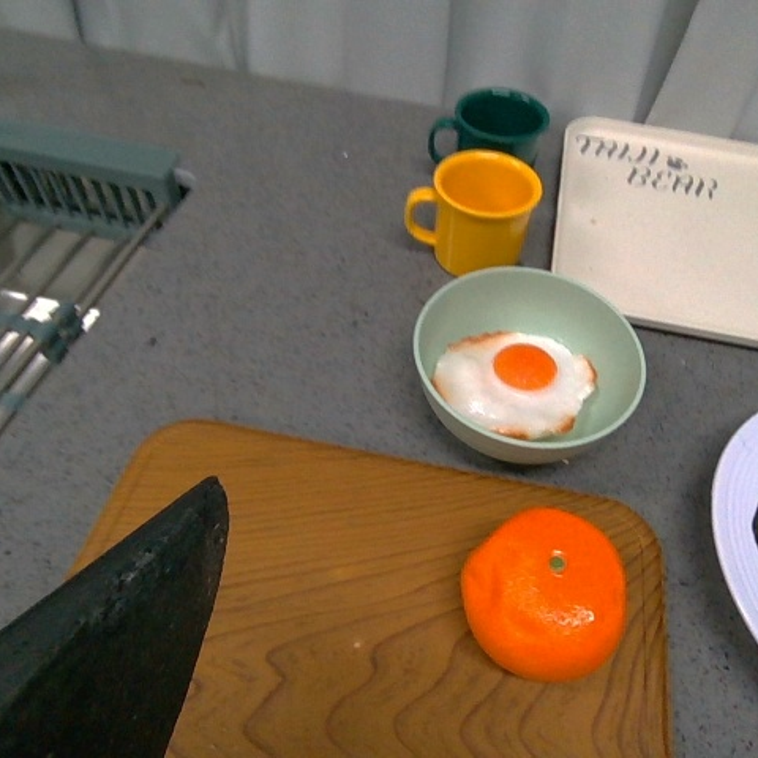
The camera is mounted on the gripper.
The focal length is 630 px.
- the orange width across (inches): 2.8
- camera depth of the orange (inches): 10.5
